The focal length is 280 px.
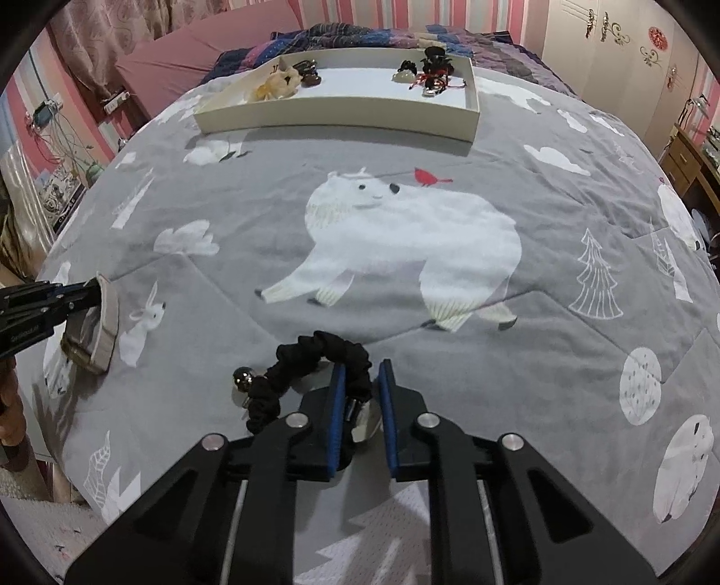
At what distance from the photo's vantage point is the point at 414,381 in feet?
0.426

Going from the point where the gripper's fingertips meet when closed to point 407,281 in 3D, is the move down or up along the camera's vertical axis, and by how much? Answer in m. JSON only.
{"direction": "up", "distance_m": 0.044}

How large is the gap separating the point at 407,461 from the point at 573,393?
0.118 meters

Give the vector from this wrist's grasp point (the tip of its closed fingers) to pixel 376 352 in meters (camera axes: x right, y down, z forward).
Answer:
(0.007, -0.008, 0.009)

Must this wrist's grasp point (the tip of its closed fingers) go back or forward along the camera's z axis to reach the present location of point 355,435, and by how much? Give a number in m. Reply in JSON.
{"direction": "back", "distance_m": 0.018}

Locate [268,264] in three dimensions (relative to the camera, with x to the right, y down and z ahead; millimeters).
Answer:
(-58, -20, 168)

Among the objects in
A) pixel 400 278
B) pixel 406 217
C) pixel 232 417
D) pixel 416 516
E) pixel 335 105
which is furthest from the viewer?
pixel 335 105

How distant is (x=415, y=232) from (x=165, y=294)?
0.181m

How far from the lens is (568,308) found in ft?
0.452

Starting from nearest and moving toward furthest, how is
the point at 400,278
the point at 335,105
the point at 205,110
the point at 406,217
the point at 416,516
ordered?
1. the point at 416,516
2. the point at 400,278
3. the point at 406,217
4. the point at 335,105
5. the point at 205,110

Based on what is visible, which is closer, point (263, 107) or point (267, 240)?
point (267, 240)

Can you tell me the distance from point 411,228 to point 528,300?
8.6 cm

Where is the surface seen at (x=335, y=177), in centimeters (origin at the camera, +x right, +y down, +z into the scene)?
(-2.0, -9.2, 20.0)

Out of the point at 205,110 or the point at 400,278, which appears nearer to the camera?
the point at 400,278

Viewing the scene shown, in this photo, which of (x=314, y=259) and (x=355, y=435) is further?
(x=314, y=259)

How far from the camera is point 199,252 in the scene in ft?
0.589

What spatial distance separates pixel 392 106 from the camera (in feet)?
0.674

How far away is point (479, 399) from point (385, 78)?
399 mm

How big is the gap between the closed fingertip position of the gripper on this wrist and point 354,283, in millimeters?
52

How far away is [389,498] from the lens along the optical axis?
0.339ft

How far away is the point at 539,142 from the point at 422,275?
22.8cm

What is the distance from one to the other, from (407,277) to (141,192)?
12.73 inches

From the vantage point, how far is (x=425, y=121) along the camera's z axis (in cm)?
21.1

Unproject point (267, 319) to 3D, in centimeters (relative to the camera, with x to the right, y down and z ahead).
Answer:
(-5.3, 1.3, 15.1)

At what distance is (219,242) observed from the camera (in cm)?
18.1

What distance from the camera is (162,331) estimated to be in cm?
15.3

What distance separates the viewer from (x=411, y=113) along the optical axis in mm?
207
